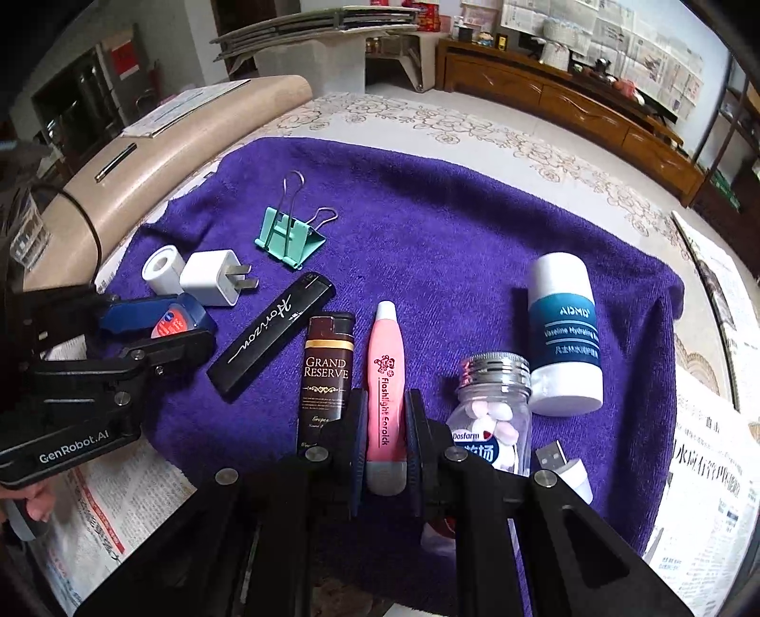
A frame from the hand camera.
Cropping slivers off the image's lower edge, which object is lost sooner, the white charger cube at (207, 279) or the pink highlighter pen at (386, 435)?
the pink highlighter pen
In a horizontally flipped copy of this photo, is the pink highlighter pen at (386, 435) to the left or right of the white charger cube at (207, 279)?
left
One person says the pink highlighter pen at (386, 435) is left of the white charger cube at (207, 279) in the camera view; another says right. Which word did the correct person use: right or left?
right
